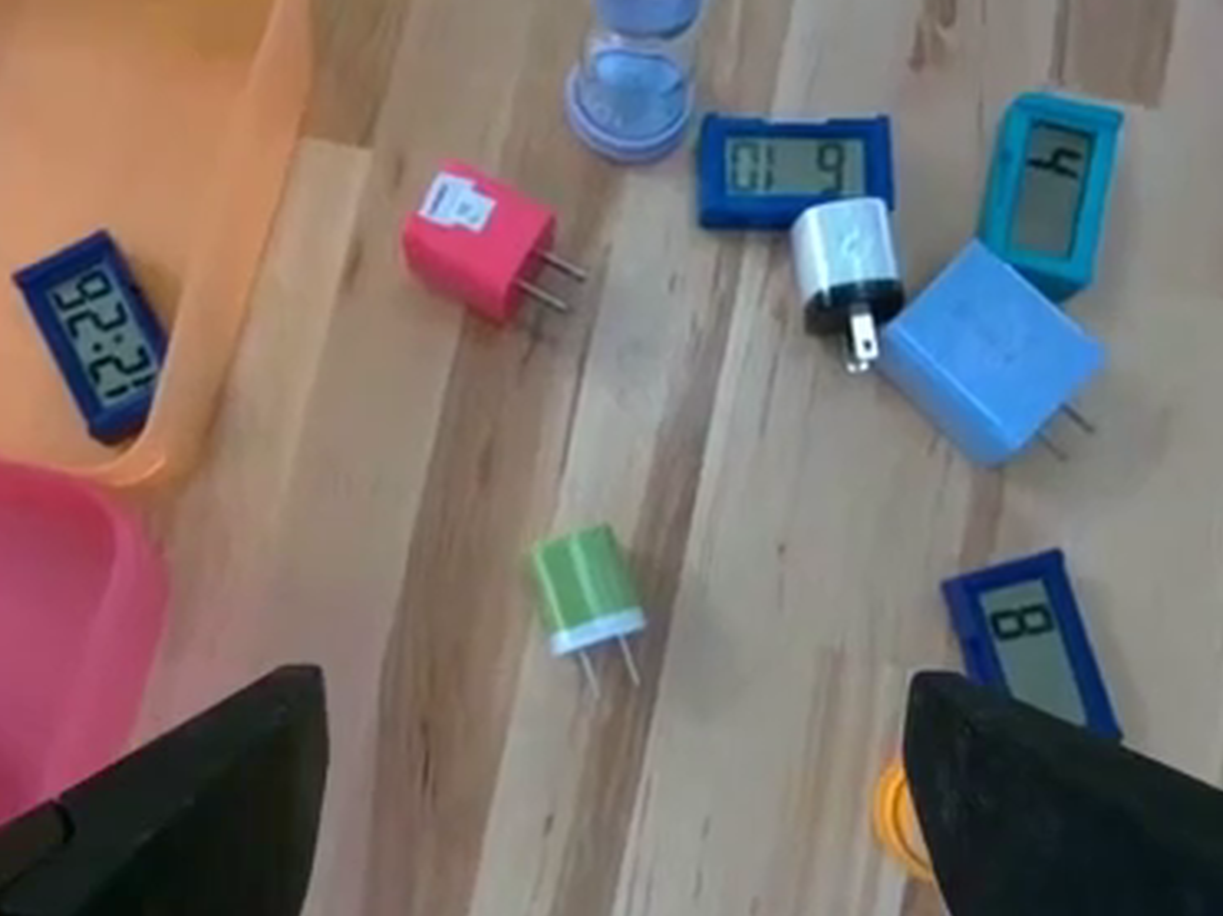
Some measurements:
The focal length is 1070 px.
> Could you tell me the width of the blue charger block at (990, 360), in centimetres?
5.5 centimeters
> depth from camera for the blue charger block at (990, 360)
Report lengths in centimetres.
32.9 centimeters
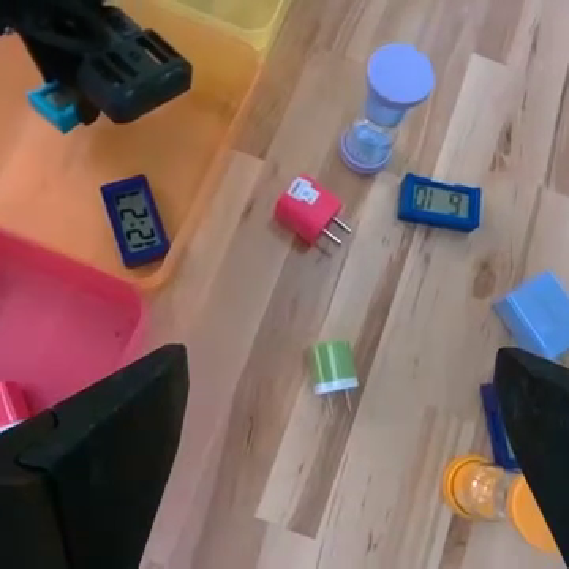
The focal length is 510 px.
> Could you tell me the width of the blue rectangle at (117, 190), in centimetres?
3.5 centimeters
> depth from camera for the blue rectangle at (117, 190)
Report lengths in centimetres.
37.1 centimeters
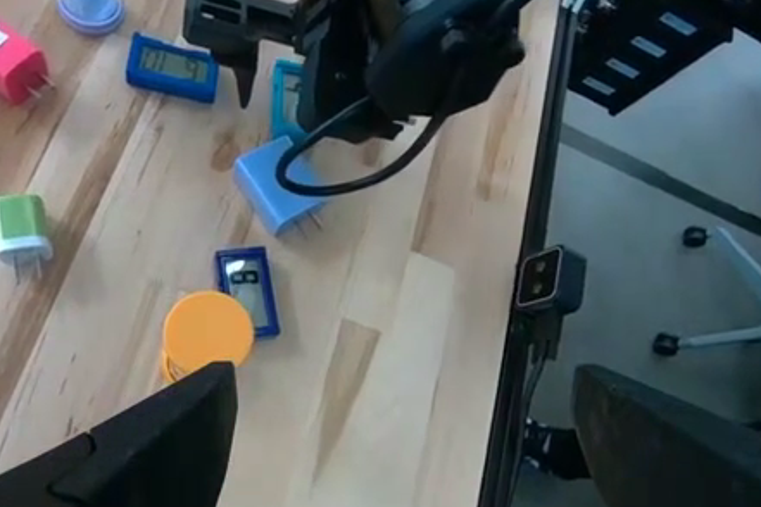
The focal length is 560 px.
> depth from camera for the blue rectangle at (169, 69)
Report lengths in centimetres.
40.0 centimeters
